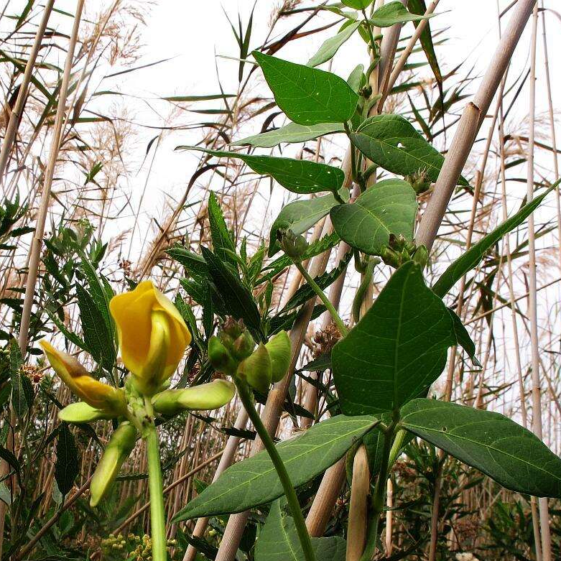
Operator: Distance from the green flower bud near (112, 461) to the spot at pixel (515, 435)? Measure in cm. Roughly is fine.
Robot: 12 centimetres.
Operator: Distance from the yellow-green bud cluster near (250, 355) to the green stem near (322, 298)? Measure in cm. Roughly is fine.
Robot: 7 centimetres.
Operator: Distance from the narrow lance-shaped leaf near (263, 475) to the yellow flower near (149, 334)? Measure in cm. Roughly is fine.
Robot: 6 centimetres.
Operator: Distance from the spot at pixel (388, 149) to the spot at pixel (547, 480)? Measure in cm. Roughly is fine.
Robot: 15 centimetres.
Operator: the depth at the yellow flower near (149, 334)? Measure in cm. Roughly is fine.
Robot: 23 centimetres.
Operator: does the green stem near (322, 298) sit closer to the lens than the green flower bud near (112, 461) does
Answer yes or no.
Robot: No.
